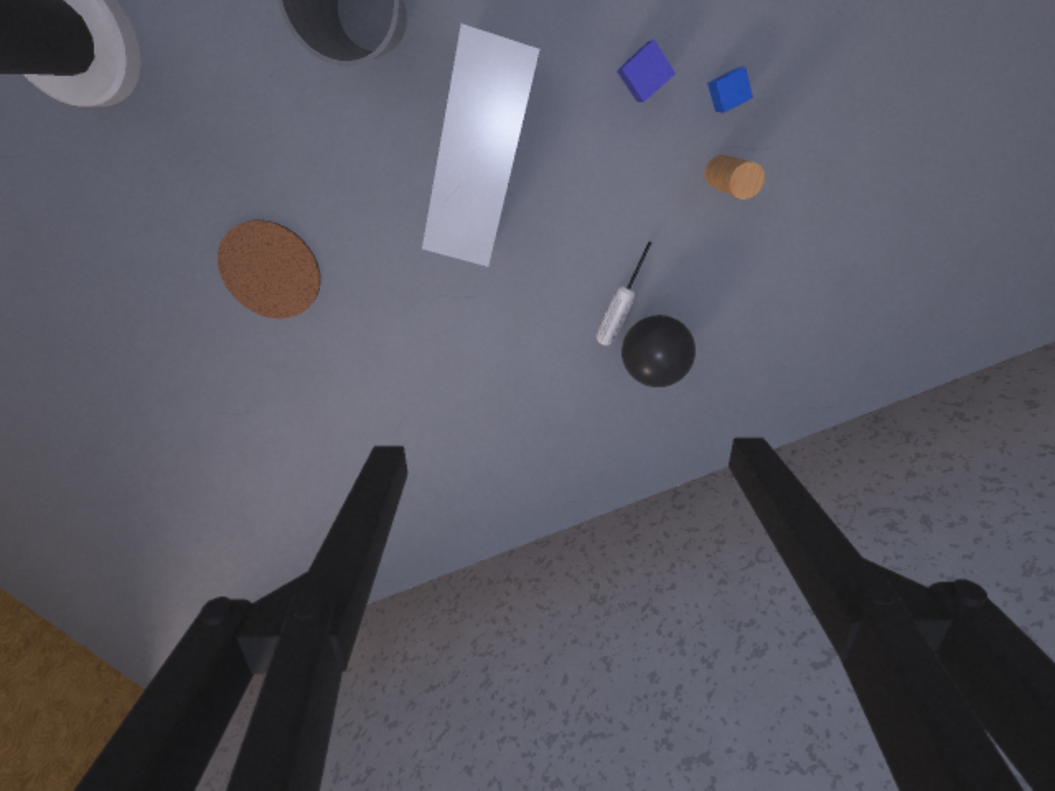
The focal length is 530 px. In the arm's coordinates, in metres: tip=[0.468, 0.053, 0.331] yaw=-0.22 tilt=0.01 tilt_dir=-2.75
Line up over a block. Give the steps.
Block: at (478, 144)
Spot straight below the gripper: (540, 209)
Offset right in the image ≈ -0.044 m
Offset up in the image ≈ 0.057 m
Image right, in the arm's axes = (cos(yaw), sin(yaw)) = (cos(-0.22), sin(-0.22)) = (0.976, -0.218)
Image up, in the arm's axes = (-sin(yaw), cos(yaw)) = (0.218, 0.976)
Move = offset right · image right + offset up · image up = -0.044 · (0.976, -0.218) + 0.057 · (0.218, 0.976) = (-0.031, 0.065) m
Target = tip + move = (0.468, 0.053) + (-0.031, 0.065) = (0.437, 0.118) m
Distance to move = √((-0.031)² + 0.065²) = 0.072 m
Already lined up (within 0.02 m)? 0.072 ≥ 0.02, so no
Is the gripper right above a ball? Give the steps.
Ball: at (658, 351)
Spot straight below the gripper: (540, 209)
Offset right in the image ≈ 0.099 m
Offset up in the image ≈ -0.109 m
Image right, in the arm's axes = (cos(yaw), sin(yaw)) = (cos(-0.22), sin(-0.22)) = (0.976, -0.218)
Image up, in the arm's axes = (-sin(yaw), cos(yaw)) = (0.218, 0.976)
Move = offset right · image right + offset up · image up = 0.099 · (0.976, -0.218) + (-0.109) · (0.218, 0.976) = (0.073, -0.128) m
Target = tip + move = (0.468, 0.053) + (0.073, -0.128) = (0.541, -0.075) m
Distance to move = √(0.073² + (-0.128)²) = 0.147 m
Lined up (within 0.02 m)? 0.147 ≥ 0.02, so no
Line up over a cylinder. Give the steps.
Cylinder: at (734, 177)
Spot straight below the gripper: (540, 209)
Offset right in the image ≈ 0.141 m
Offset up in the image ≈ 0.030 m
Image right, in the arm's axes = (cos(yaw), sin(yaw)) = (cos(-0.22), sin(-0.22)) = (0.976, -0.218)
Image up, in the arm's axes = (-sin(yaw), cos(yaw)) = (0.218, 0.976)
Move = offset right · image right + offset up · image up = 0.141 · (0.976, -0.218) + 0.030 · (0.218, 0.976) = (0.144, -0.001) m
Target = tip + move = (0.468, 0.053) + (0.144, -0.001) = (0.612, 0.052) m
Distance to move = √(0.144² + (-0.001)²) = 0.144 m
Already lined up (within 0.02 m)? 0.144 ≥ 0.02, so no
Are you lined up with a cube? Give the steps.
Cube: at (647, 71)
Spot straight below the gripper: (540, 209)
Offset right in the image ≈ 0.078 m
Offset up in the image ≈ 0.099 m
Image right, in the arm's axes = (cos(yaw), sin(yaw)) = (cos(-0.22), sin(-0.22)) = (0.976, -0.218)
Image up, in the arm's axes = (-sin(yaw), cos(yaw)) = (0.218, 0.976)
Move = offset right · image right + offset up · image up = 0.078 · (0.976, -0.218) + 0.099 · (0.218, 0.976) = (0.098, 0.080) m
Target = tip + move = (0.468, 0.053) + (0.098, 0.080) = (0.566, 0.133) m
Distance to move = √(0.098² + 0.080²) = 0.127 m
Lined up (within 0.02 m)? 0.127 ≥ 0.02, so no
